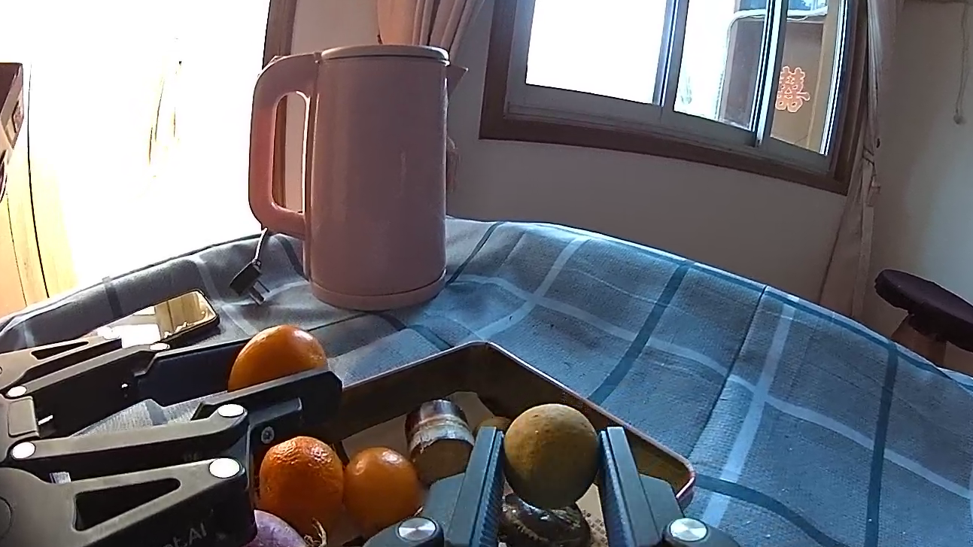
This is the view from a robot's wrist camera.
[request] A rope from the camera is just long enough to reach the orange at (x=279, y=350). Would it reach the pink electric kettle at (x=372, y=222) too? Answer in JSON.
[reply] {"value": "no"}
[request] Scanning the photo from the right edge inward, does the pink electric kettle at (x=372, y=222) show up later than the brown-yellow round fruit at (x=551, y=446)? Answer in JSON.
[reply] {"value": "yes"}
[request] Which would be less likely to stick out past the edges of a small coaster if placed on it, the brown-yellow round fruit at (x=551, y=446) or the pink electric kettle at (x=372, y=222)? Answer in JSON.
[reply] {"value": "the brown-yellow round fruit"}
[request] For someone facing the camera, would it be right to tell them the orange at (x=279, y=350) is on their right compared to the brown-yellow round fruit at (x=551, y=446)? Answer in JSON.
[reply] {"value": "yes"}
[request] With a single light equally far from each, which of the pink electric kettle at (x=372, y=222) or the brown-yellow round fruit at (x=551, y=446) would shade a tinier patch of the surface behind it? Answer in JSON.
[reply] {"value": "the brown-yellow round fruit"}
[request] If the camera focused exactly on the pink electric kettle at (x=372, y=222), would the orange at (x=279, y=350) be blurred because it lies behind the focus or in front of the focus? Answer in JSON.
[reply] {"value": "in front of the focus"}
